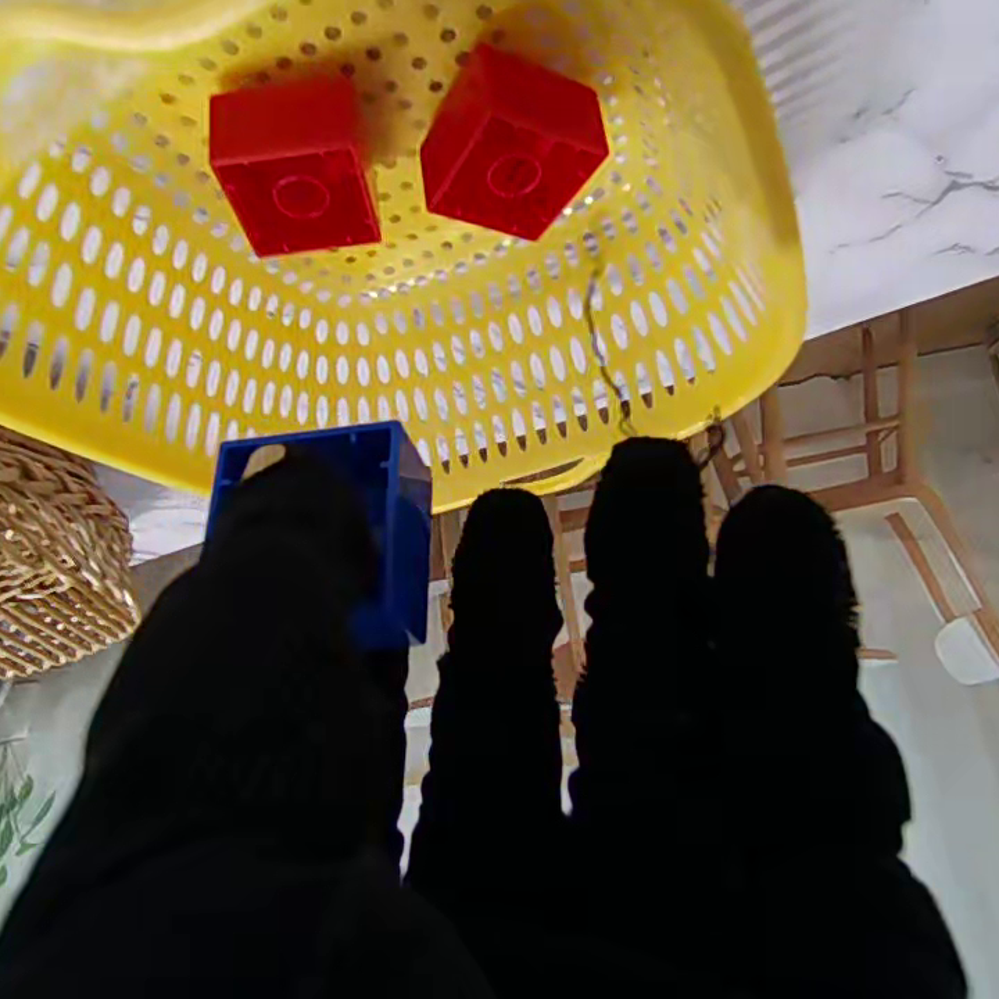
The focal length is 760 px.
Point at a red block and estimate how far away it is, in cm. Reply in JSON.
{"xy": [515, 150], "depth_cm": 16.8}
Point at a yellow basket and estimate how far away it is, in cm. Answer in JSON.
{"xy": [83, 307], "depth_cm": 17.7}
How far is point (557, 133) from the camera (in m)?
0.16
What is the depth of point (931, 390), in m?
0.64
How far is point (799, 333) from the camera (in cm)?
17.1
